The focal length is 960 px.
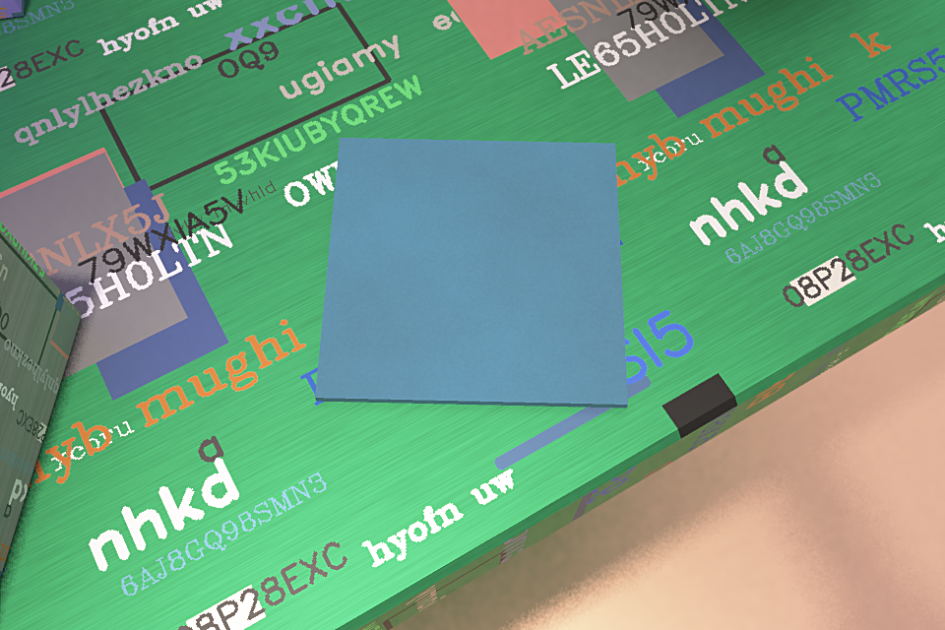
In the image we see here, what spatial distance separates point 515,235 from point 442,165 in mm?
28

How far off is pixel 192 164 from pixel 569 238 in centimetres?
10.1

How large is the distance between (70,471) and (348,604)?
71 mm

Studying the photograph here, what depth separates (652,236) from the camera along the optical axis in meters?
0.244

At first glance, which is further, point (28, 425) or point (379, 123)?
point (379, 123)

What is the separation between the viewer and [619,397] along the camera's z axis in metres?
0.223

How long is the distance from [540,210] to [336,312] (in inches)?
2.28

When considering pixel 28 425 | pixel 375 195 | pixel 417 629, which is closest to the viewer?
pixel 28 425

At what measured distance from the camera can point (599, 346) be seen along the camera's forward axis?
0.228 meters

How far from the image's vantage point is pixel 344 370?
0.740 feet

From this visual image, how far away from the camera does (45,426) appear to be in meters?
0.220

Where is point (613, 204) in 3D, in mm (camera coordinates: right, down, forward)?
(36, -28, 245)

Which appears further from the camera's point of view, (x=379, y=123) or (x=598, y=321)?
(x=379, y=123)

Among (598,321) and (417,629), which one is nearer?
(598,321)

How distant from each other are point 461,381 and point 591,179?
65mm

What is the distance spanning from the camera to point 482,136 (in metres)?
0.256

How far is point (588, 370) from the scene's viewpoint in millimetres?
226

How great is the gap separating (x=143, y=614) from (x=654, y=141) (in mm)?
170

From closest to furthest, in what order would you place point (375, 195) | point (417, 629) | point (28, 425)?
1. point (28, 425)
2. point (375, 195)
3. point (417, 629)

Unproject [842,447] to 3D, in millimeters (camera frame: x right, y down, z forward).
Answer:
(429, 154, 1115)

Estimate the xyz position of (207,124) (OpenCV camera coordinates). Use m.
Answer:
(-0.071, -0.051, 0.257)

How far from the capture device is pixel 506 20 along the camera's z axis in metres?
0.273

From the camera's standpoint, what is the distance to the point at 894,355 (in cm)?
116.4
